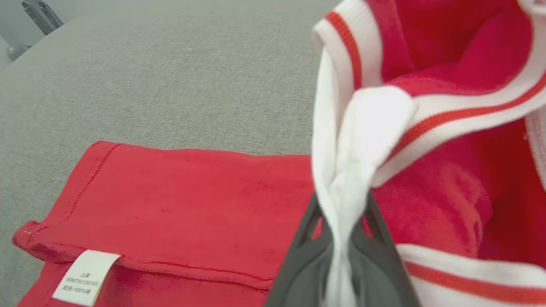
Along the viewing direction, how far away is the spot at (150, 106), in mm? 353
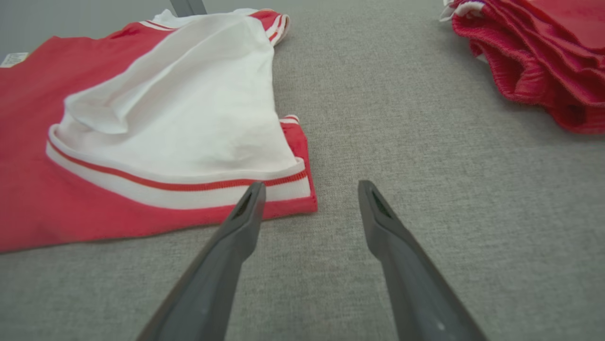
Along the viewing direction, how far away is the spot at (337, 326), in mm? 97
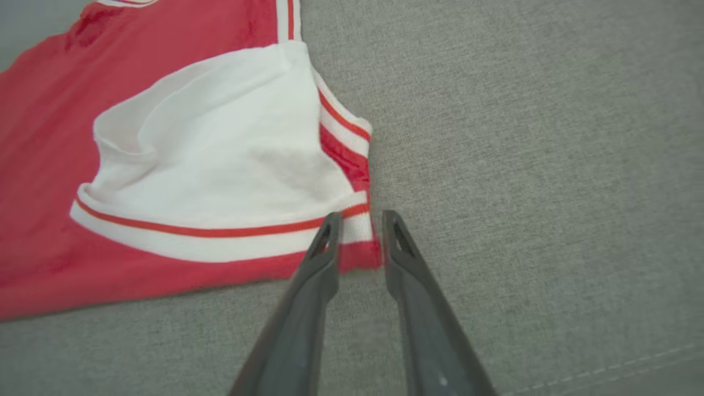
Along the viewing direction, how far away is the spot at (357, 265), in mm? 118
